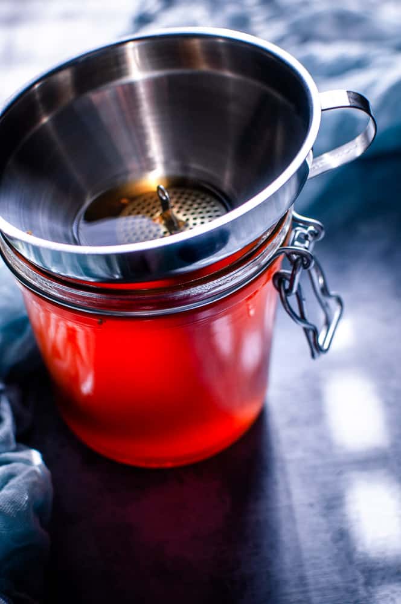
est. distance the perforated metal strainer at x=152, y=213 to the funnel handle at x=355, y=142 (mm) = 90
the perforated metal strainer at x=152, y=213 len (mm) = 45
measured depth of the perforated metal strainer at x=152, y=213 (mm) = 390
